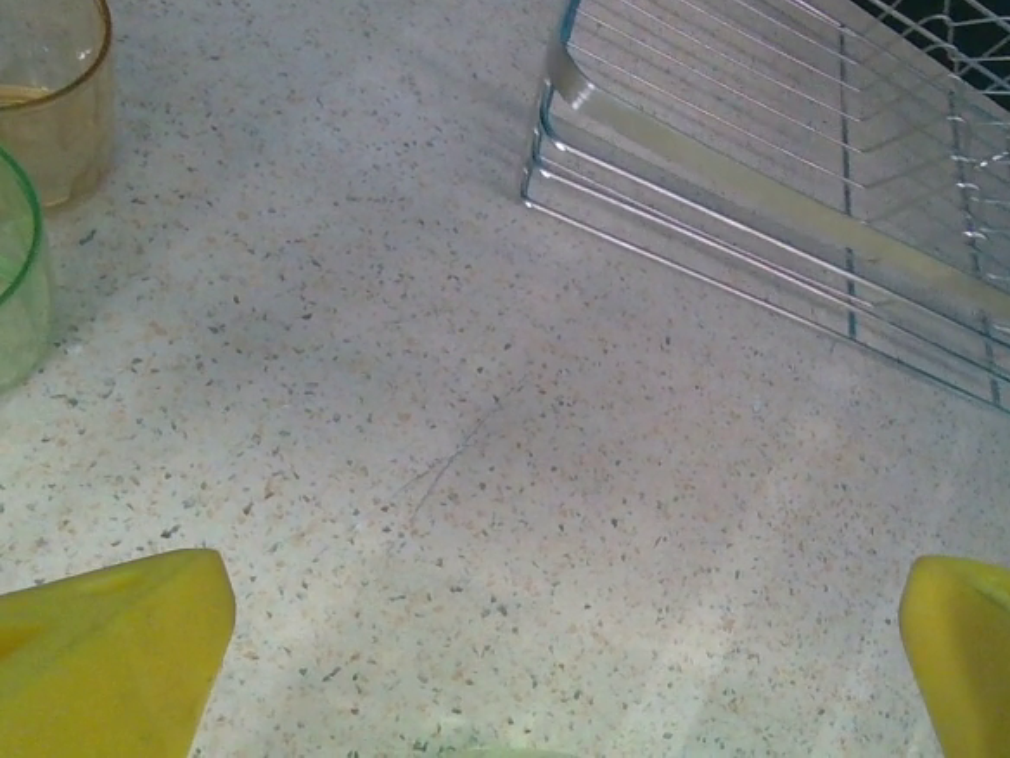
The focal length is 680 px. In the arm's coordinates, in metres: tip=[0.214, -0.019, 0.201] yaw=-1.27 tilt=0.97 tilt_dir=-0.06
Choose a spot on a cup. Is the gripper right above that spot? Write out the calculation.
Cup: at (25, 274)
Going straight down, the gripper lands at: (332, 612)
Gap right in the image: about -0.103 m
Gap up in the image: about 0.079 m
Image right, in the arm's axes = (cos(yaw), sin(yaw)) = (cos(-1.27), sin(-1.27)) = (0.296, -0.955)
Image up, in the arm's axes = (-sin(yaw), cos(yaw)) = (0.955, 0.296)
Move = gap right * image right + gap up * image up = -0.103 * (0.296, -0.955) + 0.079 * (0.955, 0.296) = (0.045, 0.122) m
New position = tip + move = (0.214, -0.019) + (0.045, 0.122) = (0.259, 0.103) m
Length of the move = sqrt(0.045^2 + 0.122^2) = 0.130 m
Lined up (within 0.02 m)? 0.130 >= 0.02, so no
